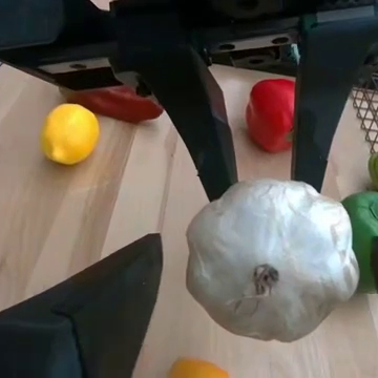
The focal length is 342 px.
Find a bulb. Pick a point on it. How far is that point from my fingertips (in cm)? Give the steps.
Where the fingertips would meet: at (271, 248), depth ≈ 10.9 cm
Bulb: at (273, 258), depth ≈ 8.4 cm
Forward = object depth - fingertip depth = 8.4 - 10.9 = -2.5 cm
Right of the fingertips ≈ -0.2 cm
Down from the fingertips ≈ -0.2 cm
Straight-line distance = √(forward² + right² + down²) = √((-2.5)² + (-0.2)² + (-0.2)²) = 2.5 cm
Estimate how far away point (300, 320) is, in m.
0.088
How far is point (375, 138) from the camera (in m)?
0.462
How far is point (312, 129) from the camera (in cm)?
11.6
